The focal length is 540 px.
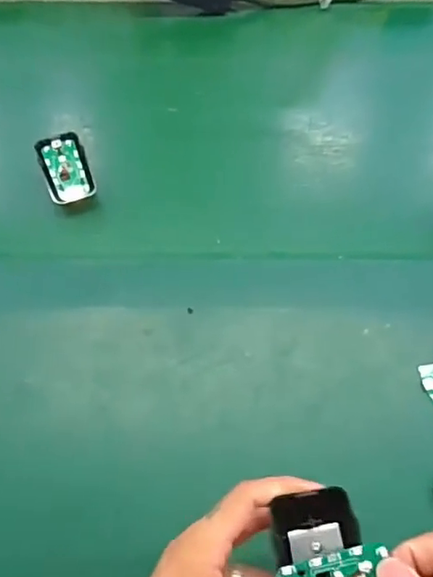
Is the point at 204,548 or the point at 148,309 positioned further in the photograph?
the point at 148,309

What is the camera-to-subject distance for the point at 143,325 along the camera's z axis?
0.454m

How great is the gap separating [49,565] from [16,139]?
1.354ft

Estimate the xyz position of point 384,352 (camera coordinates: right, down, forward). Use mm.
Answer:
(140, 54, 452)

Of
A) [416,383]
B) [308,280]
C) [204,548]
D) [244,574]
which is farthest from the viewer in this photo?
[308,280]

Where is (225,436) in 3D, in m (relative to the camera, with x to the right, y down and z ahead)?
(0.007, 0.115, 0.418)

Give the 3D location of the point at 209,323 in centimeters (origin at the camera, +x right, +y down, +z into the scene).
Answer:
(-0.6, 3.0, 45.9)

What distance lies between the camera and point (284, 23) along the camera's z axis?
2.340 feet

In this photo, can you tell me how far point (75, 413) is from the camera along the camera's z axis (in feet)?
1.361

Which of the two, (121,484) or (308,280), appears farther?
(308,280)

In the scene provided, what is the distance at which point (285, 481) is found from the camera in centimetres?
29.2

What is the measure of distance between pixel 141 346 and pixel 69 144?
22.1 cm

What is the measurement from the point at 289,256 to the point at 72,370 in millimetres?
224

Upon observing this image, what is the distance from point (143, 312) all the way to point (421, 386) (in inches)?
9.30

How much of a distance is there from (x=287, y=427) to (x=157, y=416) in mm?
102

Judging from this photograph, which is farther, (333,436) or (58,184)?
(58,184)

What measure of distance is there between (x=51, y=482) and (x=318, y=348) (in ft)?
0.771

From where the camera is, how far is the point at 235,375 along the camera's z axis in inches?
17.14

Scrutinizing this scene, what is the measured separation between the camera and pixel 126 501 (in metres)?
0.405

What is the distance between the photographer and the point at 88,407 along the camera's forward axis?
41.8 centimetres

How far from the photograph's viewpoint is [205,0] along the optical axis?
66.8 cm

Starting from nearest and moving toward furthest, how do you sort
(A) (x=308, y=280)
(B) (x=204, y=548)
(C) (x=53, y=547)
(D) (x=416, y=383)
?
(B) (x=204, y=548) < (C) (x=53, y=547) < (D) (x=416, y=383) < (A) (x=308, y=280)

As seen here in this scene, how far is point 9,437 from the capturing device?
40.7cm
